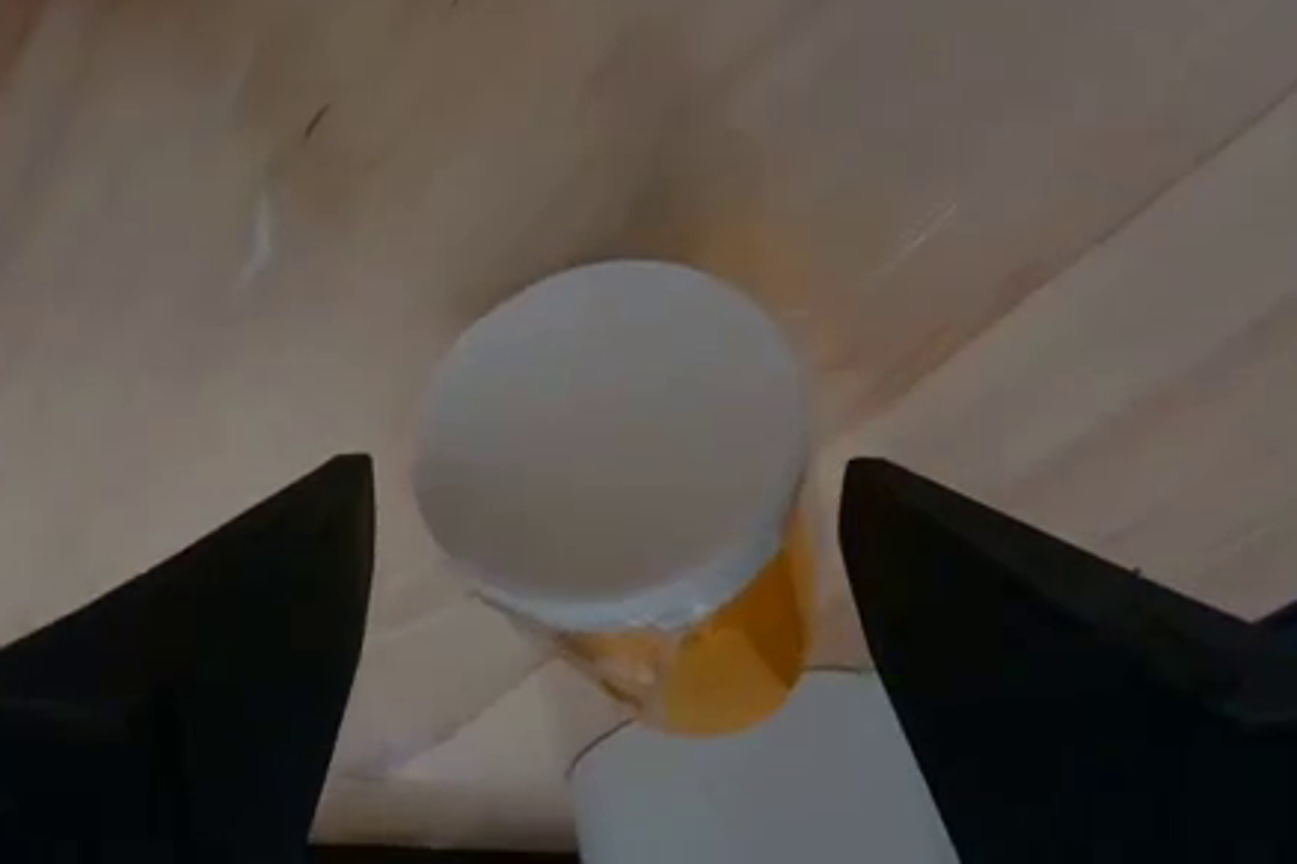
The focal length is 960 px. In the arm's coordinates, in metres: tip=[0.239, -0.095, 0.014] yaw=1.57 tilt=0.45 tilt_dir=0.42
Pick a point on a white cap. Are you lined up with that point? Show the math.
White cap: pixel (612, 434)
Going straight down, the gripper lands at: (623, 505)
Offset right in the image ≈ -0.002 m
Offset up in the image ≈ 0.011 m
Image right, in the arm's axes = (cos(yaw), sin(yaw)) = (cos(1.57), sin(1.57)) = (0.001, 1.000)
Image up, in the arm's axes = (-sin(yaw), cos(yaw)) = (-1.000, 0.001)
Move = offset right × image right + offset up × image up = -0.002 × (0.001, 1.000) + 0.011 × (-1.000, 0.001) = (-0.011, -0.002) m
New position = tip + move = (0.239, -0.095) + (-0.011, -0.002) = (0.228, -0.097) m
Length of the move = √((-0.011)² + (-0.002)²) = 0.011 m
Lined up (within 0.02 m)? 0.011 < 0.02, so yes
